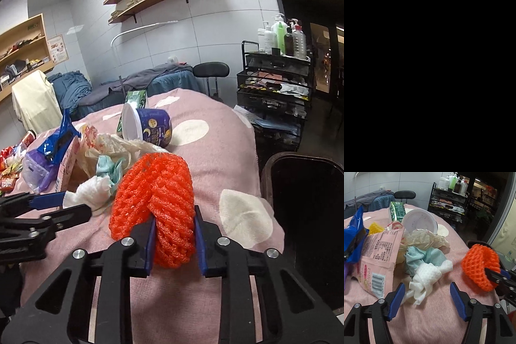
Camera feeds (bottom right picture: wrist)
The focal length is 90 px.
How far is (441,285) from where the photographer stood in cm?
14.5

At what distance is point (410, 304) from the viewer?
116 mm

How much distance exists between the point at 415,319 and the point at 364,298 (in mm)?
87

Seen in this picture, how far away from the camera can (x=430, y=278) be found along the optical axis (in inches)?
4.75

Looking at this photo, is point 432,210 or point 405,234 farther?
point 432,210

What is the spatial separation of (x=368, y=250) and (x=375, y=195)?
0.989 meters

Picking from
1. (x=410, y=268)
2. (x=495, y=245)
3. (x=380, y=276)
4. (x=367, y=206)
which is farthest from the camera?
(x=495, y=245)

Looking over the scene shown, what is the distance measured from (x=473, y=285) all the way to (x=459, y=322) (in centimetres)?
7.5

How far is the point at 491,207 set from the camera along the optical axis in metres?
2.971

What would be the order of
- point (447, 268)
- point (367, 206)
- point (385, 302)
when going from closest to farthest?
point (385, 302) → point (447, 268) → point (367, 206)

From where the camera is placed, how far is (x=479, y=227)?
1.986m

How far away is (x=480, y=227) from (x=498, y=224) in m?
0.842

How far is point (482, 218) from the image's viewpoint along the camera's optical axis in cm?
176.8

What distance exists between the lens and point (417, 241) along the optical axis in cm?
17.2

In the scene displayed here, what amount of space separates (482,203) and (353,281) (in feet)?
15.206

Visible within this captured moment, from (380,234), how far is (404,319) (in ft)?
0.418

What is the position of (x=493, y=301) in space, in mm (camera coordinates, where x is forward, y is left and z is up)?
(128, -127, -85)

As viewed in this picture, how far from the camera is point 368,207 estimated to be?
61.7 centimetres

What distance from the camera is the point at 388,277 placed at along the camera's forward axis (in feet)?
0.342

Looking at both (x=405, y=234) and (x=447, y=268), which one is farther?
(x=405, y=234)

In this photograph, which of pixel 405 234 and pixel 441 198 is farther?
pixel 441 198

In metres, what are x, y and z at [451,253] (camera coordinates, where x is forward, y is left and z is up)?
(0.191, -0.046, 0.009)

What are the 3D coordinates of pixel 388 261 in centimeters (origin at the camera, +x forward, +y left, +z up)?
(10.6, 5.3, -0.4)
